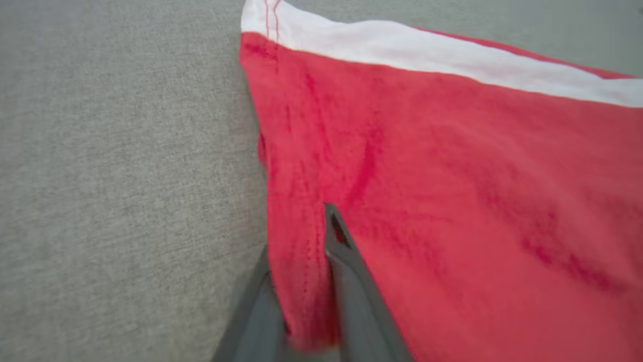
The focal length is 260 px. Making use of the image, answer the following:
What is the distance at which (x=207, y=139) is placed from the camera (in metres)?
0.113

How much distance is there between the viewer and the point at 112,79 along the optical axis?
0.120 metres

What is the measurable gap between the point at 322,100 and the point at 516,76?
0.399 ft

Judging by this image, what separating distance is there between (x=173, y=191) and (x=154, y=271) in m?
0.031

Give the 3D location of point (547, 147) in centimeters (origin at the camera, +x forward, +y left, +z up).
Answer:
(13.5, -12.0, 1.8)

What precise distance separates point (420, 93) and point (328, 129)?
5.5cm

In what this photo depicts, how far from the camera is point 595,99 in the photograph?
154 millimetres

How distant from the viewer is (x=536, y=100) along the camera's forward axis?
148mm

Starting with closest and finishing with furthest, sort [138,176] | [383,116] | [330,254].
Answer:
[330,254]
[138,176]
[383,116]

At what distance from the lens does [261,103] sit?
110mm

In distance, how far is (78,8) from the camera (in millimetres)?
143

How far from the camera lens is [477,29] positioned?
0.216 meters

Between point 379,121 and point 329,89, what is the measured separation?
29 mm

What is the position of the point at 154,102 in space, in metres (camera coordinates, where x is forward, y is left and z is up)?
(0.117, 0.077, 0.037)

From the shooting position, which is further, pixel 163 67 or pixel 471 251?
pixel 163 67

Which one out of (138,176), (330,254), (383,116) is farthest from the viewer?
(383,116)

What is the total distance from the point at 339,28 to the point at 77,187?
0.144 m

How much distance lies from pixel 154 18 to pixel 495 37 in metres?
0.254

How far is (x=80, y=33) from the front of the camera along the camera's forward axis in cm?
13.2

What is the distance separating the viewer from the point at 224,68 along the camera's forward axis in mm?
135

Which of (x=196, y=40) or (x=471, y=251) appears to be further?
(x=196, y=40)

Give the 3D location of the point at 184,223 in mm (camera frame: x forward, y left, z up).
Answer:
(95, 51, -16)

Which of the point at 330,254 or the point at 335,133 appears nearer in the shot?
the point at 330,254
